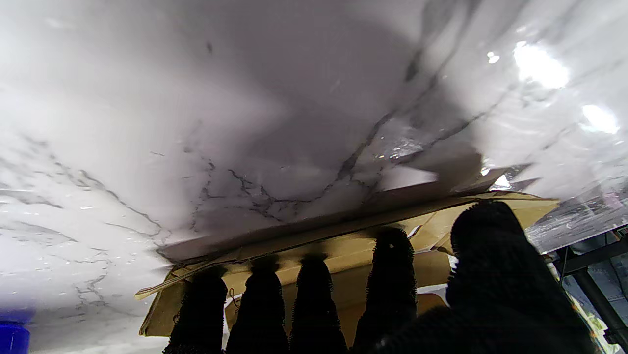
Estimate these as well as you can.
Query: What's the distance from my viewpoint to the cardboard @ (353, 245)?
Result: Approximately 13.3 centimeters.
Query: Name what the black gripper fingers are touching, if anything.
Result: Brown cardboard.
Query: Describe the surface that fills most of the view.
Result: A glossy, white and grey marble-patterned surface.
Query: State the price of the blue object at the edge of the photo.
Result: Can't tell from the photo.
